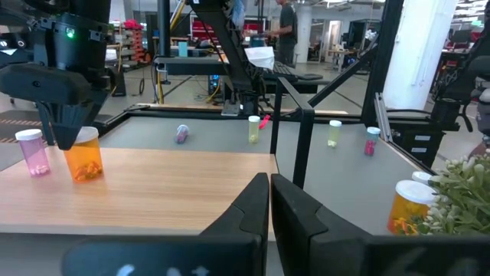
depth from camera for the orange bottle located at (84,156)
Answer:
34.2 centimetres.
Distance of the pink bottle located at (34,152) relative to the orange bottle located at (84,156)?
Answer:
7.4 centimetres.
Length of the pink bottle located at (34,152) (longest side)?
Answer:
6.6 centimetres.
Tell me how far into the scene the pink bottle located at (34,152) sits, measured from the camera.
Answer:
34.6 centimetres.
